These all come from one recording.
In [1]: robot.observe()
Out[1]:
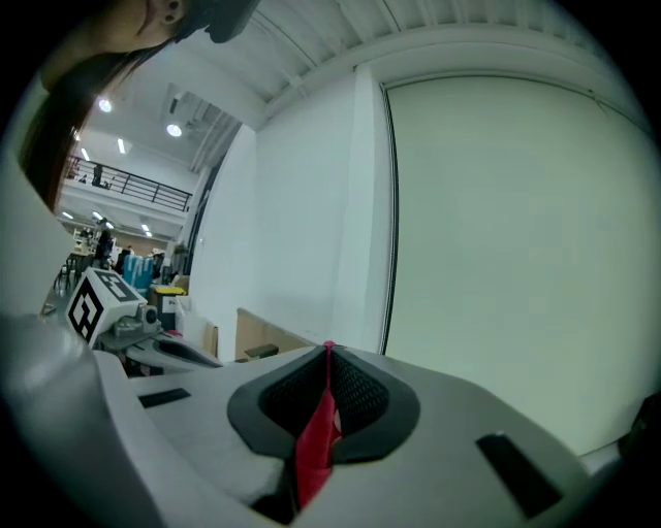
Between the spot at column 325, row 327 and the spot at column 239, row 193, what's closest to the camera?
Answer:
the spot at column 325, row 327
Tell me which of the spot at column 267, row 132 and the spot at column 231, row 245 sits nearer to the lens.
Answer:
the spot at column 231, row 245
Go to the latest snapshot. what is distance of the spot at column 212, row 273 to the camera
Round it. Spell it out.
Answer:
one hundred fourteen centimetres
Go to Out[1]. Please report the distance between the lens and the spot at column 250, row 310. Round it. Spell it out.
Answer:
seventy-three centimetres
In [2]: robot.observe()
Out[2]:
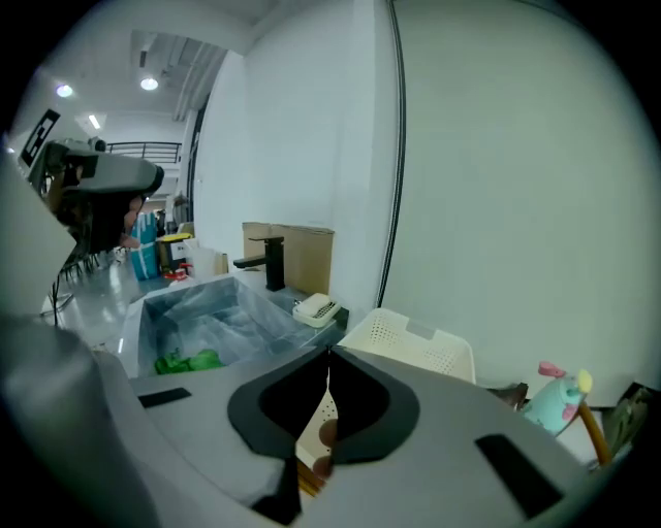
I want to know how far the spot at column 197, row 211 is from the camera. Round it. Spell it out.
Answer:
one hundred fifty-three centimetres
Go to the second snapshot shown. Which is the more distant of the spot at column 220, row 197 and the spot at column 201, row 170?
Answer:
the spot at column 201, row 170
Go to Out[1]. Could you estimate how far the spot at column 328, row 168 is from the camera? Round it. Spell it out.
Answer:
sixty centimetres
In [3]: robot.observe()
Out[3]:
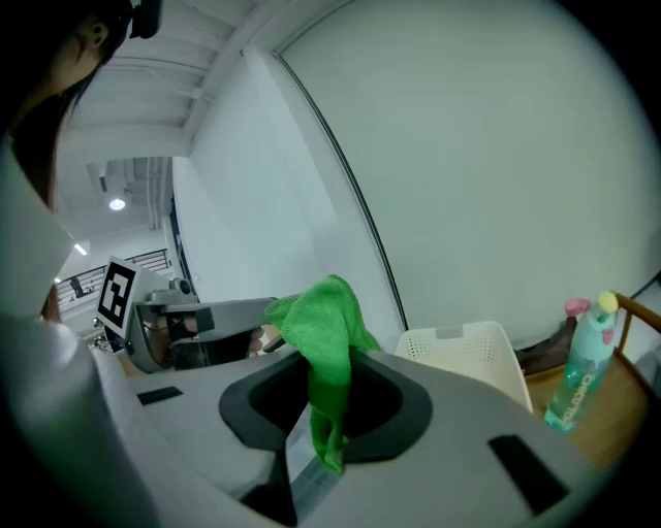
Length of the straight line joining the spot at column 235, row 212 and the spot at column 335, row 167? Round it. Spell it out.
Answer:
sixty-one centimetres
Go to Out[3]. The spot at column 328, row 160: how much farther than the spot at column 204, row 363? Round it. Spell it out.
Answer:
thirty-seven centimetres
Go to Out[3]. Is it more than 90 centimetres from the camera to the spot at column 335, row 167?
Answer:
no
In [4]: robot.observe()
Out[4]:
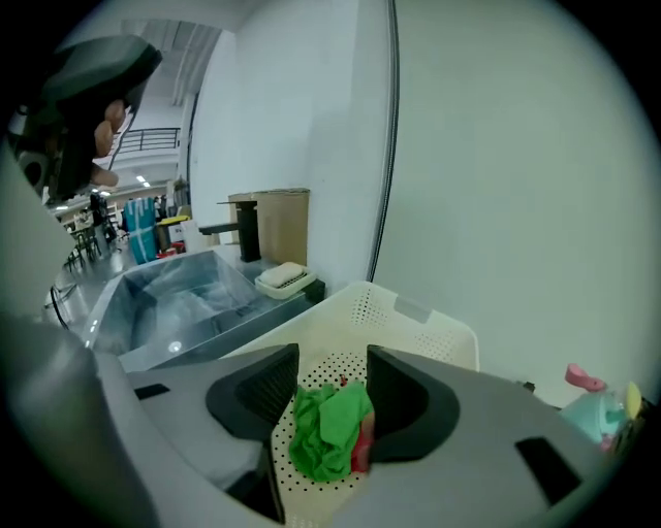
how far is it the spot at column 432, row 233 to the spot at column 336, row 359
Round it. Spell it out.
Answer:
forty-one centimetres
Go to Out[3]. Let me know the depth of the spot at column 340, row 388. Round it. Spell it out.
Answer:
eight centimetres
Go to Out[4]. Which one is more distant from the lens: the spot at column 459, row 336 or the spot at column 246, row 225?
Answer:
the spot at column 246, row 225
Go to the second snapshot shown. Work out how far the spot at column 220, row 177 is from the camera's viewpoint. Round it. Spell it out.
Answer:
ninety-six centimetres
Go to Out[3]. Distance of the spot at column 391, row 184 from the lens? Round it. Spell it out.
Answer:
fifty-one centimetres
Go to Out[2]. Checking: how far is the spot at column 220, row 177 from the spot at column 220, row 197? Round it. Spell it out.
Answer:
seventeen centimetres
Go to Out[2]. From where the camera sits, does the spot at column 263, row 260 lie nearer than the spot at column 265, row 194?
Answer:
yes
